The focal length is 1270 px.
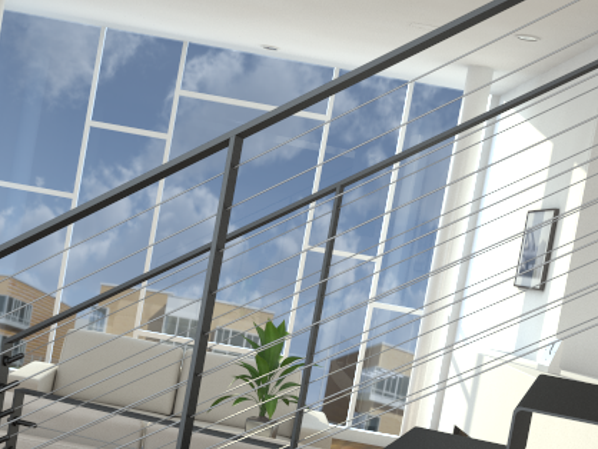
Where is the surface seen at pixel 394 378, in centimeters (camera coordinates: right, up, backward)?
(63, -103, -846)

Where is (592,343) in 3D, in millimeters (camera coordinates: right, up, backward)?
(1366, -560, -5989)

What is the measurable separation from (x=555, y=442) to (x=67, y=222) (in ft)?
9.69

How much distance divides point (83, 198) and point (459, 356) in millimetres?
3001

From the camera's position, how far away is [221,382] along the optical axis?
6.58 metres

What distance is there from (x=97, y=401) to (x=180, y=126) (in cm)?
248

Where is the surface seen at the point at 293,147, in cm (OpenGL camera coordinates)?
(-4, 50, -845)

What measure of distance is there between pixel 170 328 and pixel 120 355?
180 centimetres

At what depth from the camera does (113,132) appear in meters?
8.37

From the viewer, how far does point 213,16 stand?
728 centimetres

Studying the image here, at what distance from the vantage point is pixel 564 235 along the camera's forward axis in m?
6.23

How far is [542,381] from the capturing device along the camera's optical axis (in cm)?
253

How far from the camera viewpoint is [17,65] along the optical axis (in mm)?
8342

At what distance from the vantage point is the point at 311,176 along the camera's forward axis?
845 centimetres

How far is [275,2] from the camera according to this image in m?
6.57

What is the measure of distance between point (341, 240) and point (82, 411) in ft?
15.2

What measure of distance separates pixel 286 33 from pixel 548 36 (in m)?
1.72

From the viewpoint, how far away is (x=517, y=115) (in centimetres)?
782
